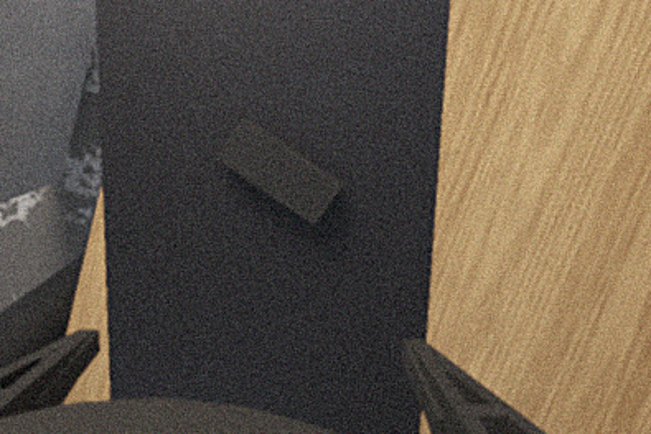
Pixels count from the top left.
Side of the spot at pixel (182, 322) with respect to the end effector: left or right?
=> left
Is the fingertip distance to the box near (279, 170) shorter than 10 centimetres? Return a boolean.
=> false
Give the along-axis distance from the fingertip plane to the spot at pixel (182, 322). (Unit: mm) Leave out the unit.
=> 329
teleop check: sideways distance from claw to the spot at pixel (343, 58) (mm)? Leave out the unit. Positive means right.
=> +54
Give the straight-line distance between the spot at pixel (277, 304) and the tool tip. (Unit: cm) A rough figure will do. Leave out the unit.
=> 35
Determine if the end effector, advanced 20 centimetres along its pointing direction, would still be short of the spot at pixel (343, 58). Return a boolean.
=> true
